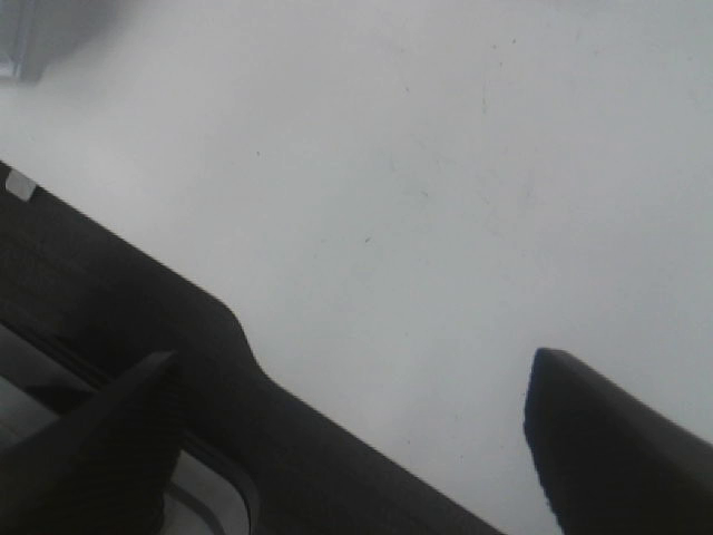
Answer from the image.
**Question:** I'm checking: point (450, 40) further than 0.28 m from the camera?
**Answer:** Yes.

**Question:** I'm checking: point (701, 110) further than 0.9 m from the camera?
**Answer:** No.

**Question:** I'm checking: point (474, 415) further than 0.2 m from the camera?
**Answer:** Yes.

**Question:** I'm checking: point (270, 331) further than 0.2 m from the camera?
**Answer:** Yes.

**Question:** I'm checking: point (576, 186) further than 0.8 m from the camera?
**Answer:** No.

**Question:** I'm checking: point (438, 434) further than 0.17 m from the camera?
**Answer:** Yes.

